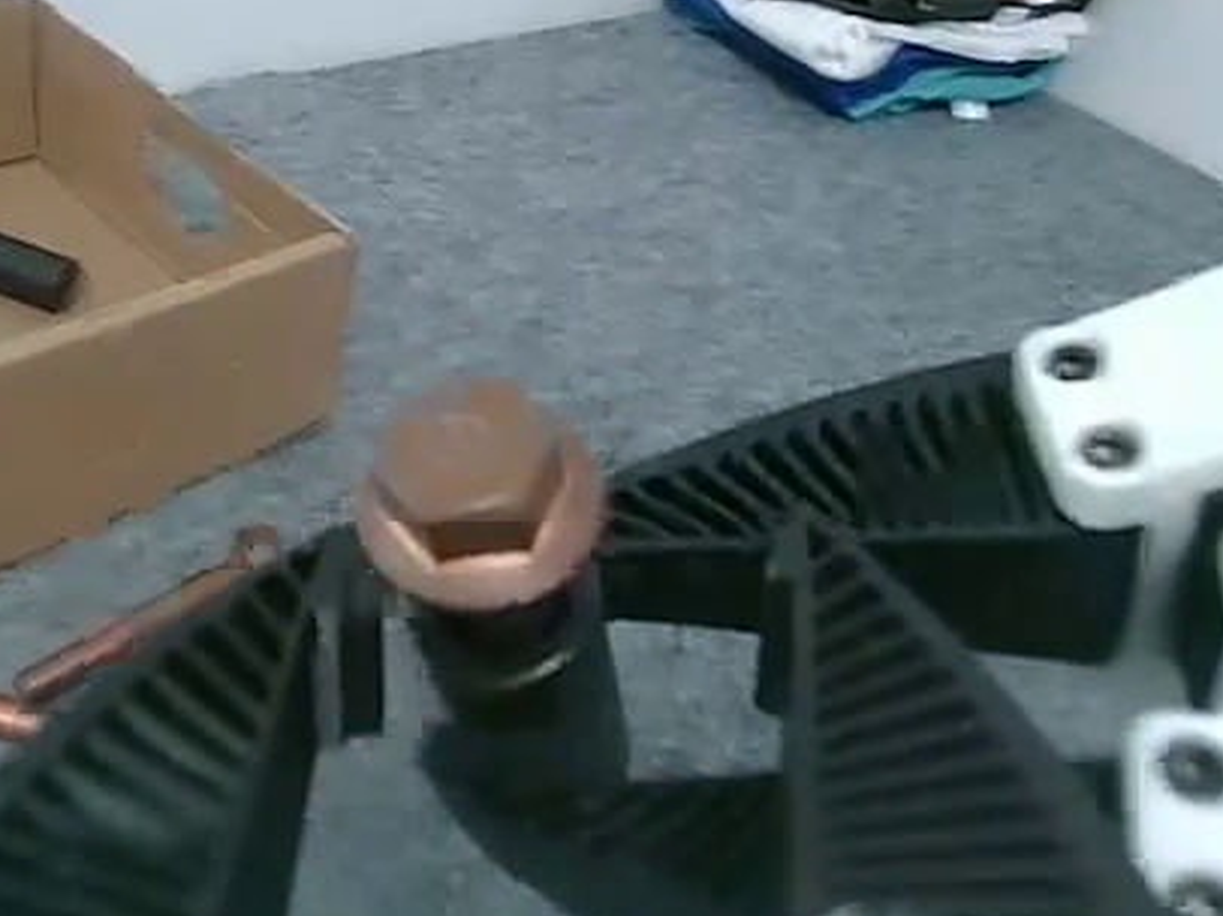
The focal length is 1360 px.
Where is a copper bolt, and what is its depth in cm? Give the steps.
Position in the image: (480, 510)
Edges: (380, 449), (587, 553)
Span in the image = sqrt((587 - 380)^2 + (553 - 449)^2) = 232 px
Physical span ≈ 2.0 cm
Depth = focal length * physical span / span in the image = 1360 * 2.0 / 232 = 11.7 cm
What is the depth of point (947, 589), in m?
0.135
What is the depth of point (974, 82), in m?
0.679
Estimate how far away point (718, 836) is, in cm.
12.5
